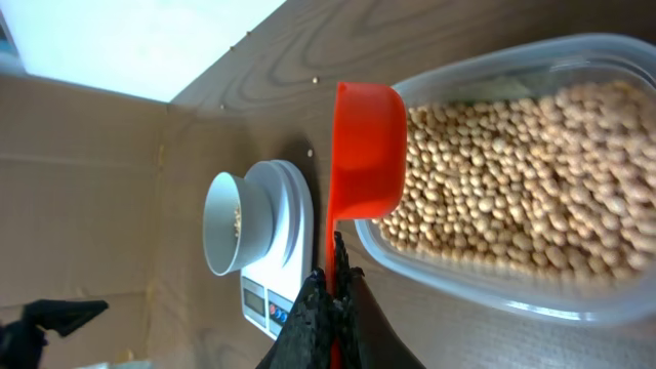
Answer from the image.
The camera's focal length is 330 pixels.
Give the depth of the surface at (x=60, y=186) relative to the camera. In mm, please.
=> 903 mm.
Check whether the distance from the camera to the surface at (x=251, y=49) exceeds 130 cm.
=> Nope.
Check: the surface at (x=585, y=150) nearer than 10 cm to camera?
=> Nope.
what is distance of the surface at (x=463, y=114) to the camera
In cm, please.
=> 19.6 cm.
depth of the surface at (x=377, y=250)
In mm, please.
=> 210 mm.
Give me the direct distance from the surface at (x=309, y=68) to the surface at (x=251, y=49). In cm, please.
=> 19.8 cm.
